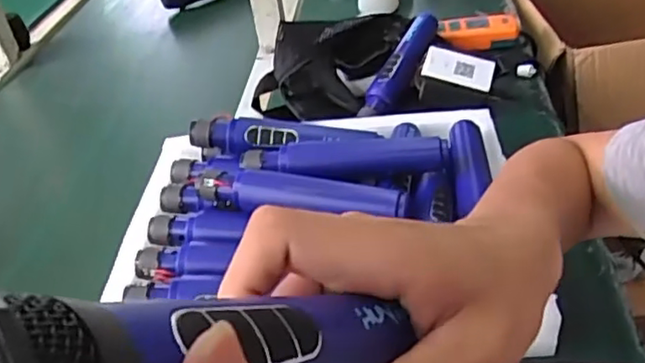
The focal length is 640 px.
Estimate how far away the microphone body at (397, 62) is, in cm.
76.7
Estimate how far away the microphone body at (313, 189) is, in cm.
54.9
